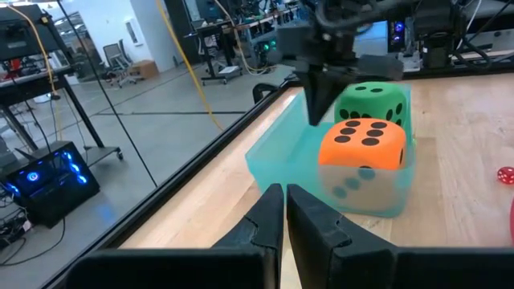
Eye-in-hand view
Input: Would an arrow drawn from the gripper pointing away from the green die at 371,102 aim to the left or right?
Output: left
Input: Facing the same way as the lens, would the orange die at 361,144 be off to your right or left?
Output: right
